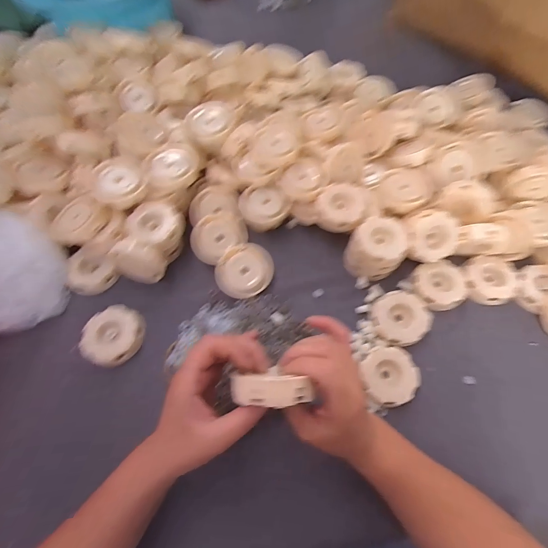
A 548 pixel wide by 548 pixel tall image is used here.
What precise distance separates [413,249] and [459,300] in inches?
3.57

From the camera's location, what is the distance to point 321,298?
0.401m

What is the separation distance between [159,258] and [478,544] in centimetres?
42.0

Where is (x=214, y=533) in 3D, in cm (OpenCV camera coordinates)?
(-6.7, 28.9, 33.1)

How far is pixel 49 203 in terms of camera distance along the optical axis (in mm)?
390

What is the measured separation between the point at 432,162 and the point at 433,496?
0.389m

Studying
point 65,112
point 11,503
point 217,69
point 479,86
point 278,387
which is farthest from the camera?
point 479,86

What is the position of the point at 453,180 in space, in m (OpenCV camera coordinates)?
(0.248, -0.130, 0.410)

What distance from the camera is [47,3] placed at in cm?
51.6

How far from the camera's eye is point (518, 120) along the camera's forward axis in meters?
0.520

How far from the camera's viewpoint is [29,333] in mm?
367

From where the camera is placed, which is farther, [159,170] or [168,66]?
[168,66]

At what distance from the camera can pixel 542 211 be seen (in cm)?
40.8

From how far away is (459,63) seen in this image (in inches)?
24.93

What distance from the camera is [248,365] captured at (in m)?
0.239

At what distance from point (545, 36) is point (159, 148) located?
2.128ft

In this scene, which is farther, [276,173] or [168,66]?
[168,66]

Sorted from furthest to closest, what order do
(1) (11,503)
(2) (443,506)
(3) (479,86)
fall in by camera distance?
1. (3) (479,86)
2. (1) (11,503)
3. (2) (443,506)

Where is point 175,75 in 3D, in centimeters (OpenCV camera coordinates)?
(-16.2, -32.6, 48.9)

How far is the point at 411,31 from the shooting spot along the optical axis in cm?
65.8

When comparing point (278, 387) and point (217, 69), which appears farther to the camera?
point (217, 69)

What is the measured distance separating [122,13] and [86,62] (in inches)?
7.29

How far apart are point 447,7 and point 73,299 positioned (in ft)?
2.696
